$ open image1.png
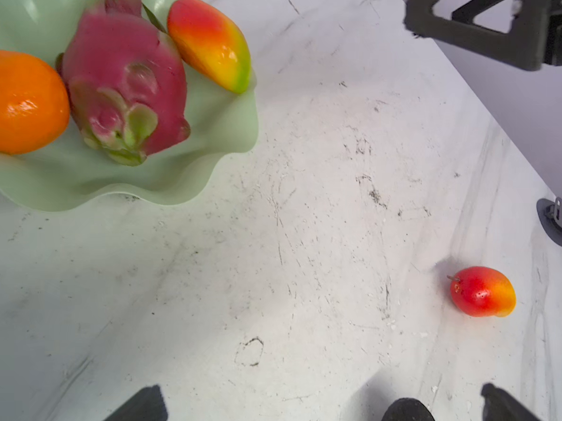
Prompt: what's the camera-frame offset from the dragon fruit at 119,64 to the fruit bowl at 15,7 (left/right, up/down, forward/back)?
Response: 4.0 inches to the left; 2.3 inches up; 1.3 inches forward

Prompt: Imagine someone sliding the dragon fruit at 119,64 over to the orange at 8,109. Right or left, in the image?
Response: Left

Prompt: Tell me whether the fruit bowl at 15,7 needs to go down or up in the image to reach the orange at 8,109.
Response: Down

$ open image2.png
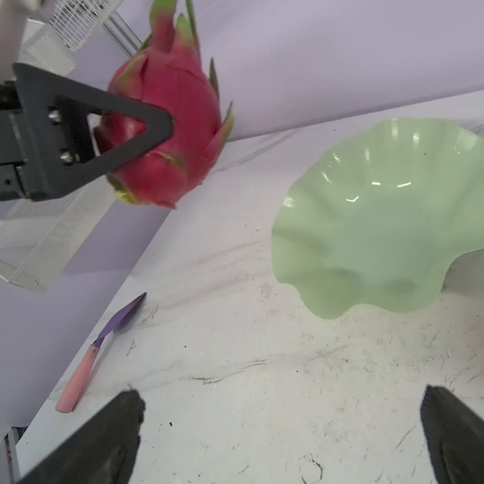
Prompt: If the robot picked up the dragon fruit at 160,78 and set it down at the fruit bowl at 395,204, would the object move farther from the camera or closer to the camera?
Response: Farther

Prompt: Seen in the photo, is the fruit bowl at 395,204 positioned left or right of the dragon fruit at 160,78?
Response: Right

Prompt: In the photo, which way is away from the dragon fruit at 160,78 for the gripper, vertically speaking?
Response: Down

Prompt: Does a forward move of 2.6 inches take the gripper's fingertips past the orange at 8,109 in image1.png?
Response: Nope

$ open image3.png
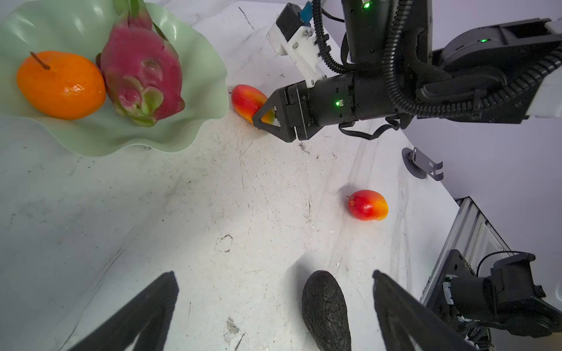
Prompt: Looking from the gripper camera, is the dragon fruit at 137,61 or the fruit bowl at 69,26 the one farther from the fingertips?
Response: The fruit bowl

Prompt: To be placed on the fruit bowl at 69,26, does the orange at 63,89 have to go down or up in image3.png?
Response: Up

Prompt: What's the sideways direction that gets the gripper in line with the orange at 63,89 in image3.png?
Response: Left

